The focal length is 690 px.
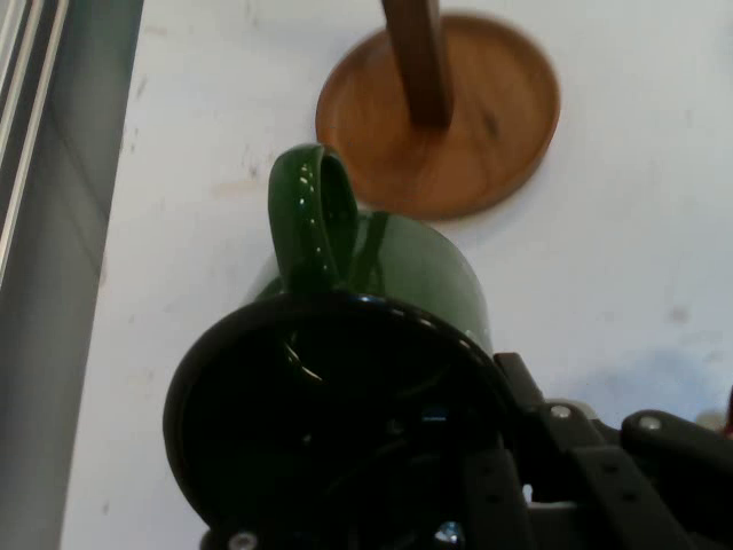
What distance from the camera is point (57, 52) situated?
0.567 m

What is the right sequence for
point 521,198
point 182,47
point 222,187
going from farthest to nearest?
point 182,47 → point 222,187 → point 521,198

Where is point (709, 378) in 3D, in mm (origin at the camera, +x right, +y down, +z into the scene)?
(163, 50, 334)

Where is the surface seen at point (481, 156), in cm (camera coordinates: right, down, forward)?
(6.7, -6.9, 40.4)

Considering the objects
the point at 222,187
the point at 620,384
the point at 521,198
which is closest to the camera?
the point at 620,384

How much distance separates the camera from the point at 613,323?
14.00 inches

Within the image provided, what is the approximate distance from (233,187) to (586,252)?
224 millimetres

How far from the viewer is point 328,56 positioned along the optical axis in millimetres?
485

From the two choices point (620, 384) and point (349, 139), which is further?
point (349, 139)

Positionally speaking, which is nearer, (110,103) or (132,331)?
(132,331)

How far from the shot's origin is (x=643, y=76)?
1.363 feet

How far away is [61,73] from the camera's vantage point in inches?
22.00

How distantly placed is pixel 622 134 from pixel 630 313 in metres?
0.111

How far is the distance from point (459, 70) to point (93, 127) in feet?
0.944

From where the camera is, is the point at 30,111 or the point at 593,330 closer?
the point at 593,330

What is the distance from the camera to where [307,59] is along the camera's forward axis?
19.25 inches

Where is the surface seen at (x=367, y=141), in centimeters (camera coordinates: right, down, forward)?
(0.0, -8.3, 42.8)

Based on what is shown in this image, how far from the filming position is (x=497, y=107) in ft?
1.362

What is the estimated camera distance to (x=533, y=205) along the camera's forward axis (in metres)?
0.395

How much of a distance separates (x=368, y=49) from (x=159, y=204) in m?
0.170

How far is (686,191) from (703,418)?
124 millimetres

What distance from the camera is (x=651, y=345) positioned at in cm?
34.6

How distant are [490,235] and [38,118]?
1.200 ft
